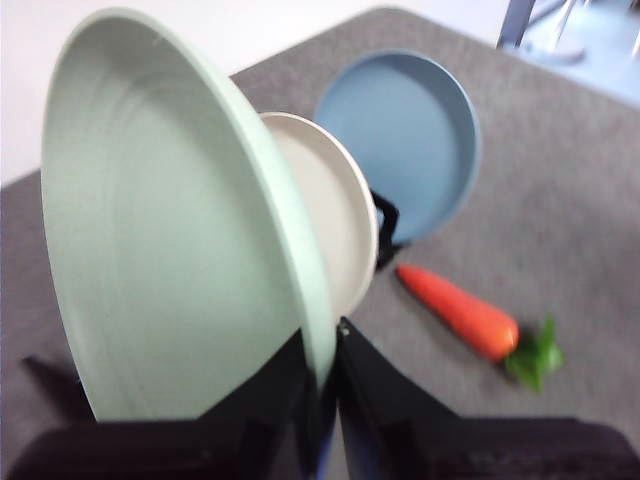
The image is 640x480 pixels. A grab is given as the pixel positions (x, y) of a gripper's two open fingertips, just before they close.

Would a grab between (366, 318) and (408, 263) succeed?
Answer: No

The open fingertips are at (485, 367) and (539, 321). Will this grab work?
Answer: Yes

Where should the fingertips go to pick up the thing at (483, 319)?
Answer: [[462, 367], [492, 300]]

